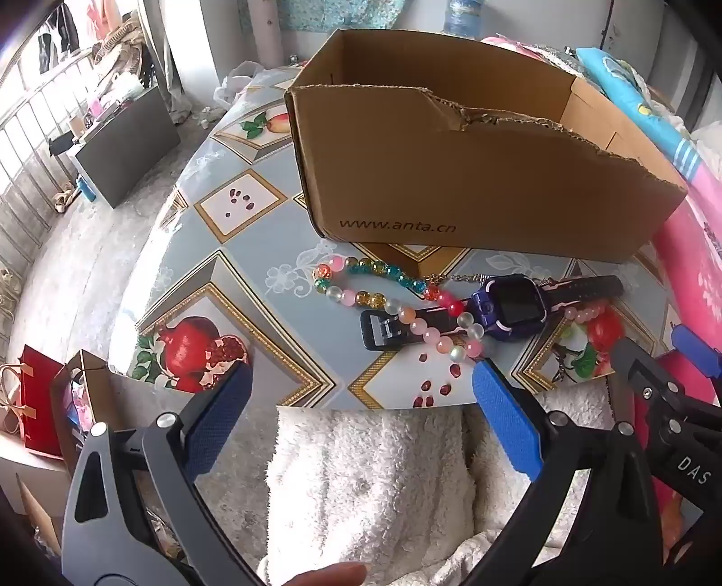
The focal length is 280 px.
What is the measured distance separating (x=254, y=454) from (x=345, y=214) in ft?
2.11

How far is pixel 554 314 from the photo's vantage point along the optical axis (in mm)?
168

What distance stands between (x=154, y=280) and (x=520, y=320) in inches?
10.81

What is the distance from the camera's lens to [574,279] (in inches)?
6.63

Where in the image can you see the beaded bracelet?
(397,307)

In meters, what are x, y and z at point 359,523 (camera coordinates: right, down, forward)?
(-0.002, 0.148, 0.126)

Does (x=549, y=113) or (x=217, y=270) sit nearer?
(x=217, y=270)

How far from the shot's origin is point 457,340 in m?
0.16

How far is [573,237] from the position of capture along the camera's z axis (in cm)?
16.8

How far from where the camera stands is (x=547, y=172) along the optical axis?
0.12 metres

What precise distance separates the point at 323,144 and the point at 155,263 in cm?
18.1

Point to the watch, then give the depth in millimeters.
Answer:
(510, 307), 156 millimeters

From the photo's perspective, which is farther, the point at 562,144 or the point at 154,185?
the point at 154,185

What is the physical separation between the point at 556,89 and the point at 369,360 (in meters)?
0.39

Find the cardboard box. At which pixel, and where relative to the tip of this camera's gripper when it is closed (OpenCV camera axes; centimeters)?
(451,180), offset (4.9, -9.3, 0.8)

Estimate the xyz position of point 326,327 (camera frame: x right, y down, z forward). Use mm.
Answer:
(-22, 25, 167)

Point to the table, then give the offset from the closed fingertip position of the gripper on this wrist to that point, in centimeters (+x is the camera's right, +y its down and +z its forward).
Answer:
[253, 235], offset (-8.5, -7.5, 7.1)

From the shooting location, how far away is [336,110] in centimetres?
10.6

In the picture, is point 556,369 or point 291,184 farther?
point 291,184

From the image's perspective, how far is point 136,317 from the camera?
167 millimetres

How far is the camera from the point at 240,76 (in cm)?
116.7
